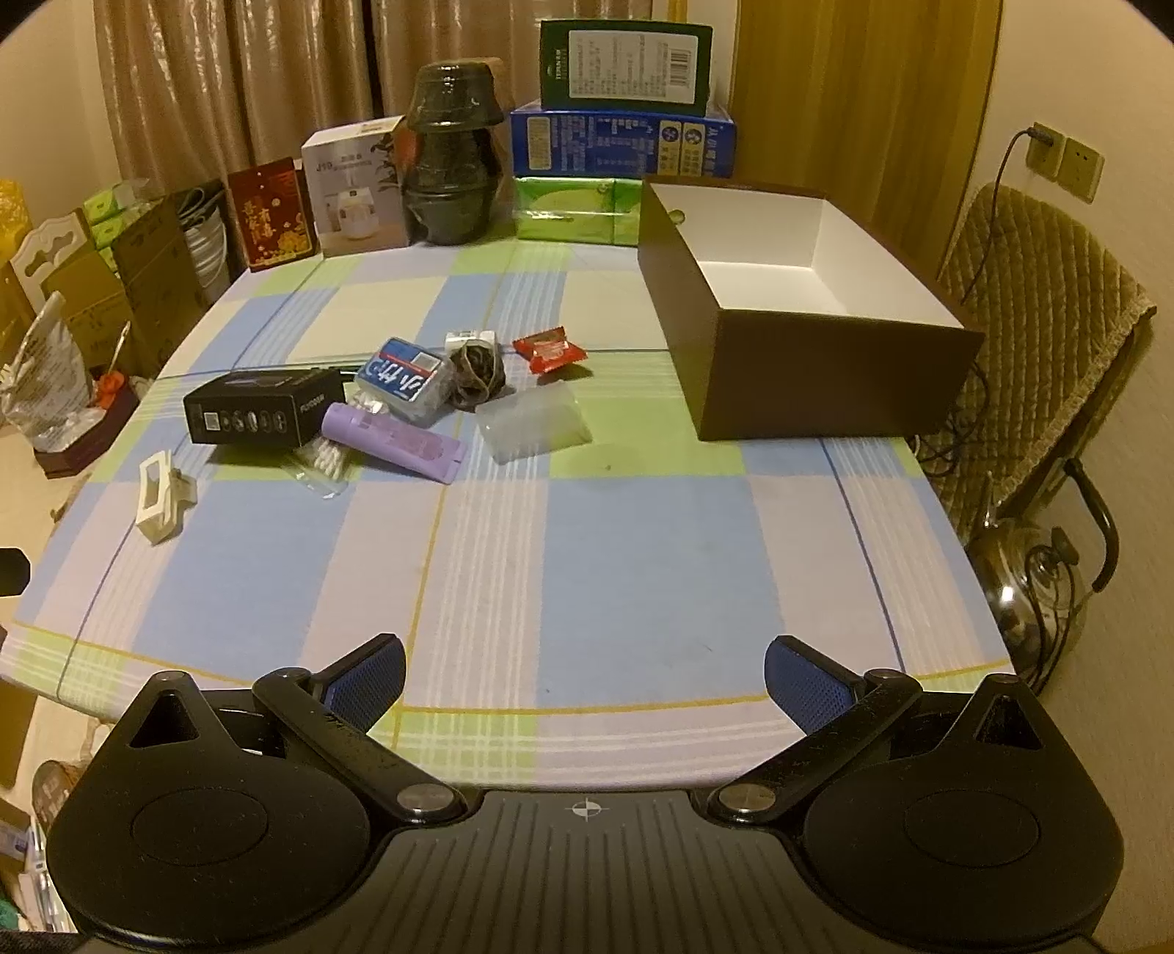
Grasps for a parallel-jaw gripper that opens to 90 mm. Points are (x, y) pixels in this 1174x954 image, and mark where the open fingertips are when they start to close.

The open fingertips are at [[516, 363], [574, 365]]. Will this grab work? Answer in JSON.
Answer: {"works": false, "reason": "finger_hits_object"}

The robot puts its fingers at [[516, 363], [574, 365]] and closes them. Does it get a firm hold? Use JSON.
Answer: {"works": false, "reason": "finger_hits_object"}

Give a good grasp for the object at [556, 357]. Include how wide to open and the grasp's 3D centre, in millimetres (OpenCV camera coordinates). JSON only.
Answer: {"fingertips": [[522, 364], [595, 361]], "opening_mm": 66, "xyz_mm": [-24, -132, 486]}

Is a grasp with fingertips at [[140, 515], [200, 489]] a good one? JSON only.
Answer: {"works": true}

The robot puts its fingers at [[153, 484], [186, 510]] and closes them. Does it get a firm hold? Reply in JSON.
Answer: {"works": false, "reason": "finger_hits_object"}

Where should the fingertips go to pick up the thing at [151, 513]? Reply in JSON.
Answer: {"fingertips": [[135, 549], [192, 517]]}

